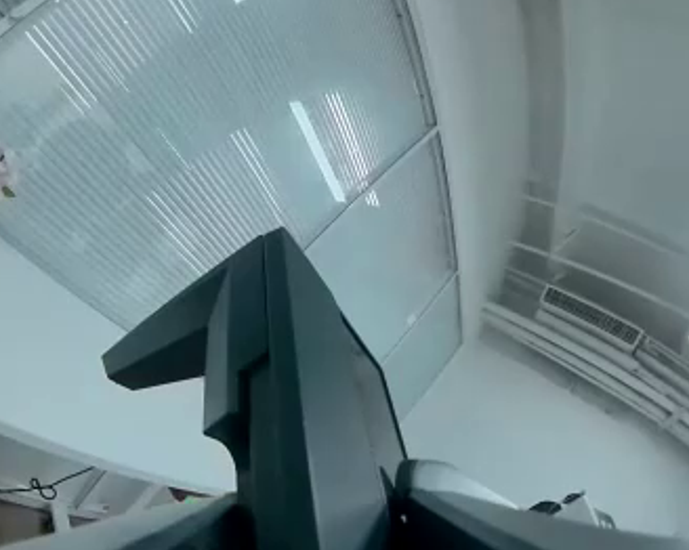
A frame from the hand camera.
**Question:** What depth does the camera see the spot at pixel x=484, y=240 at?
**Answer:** ~230 centimetres

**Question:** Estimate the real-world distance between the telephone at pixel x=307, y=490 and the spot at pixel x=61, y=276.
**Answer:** ~92 centimetres

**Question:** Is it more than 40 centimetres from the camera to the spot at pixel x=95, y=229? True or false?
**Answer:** True

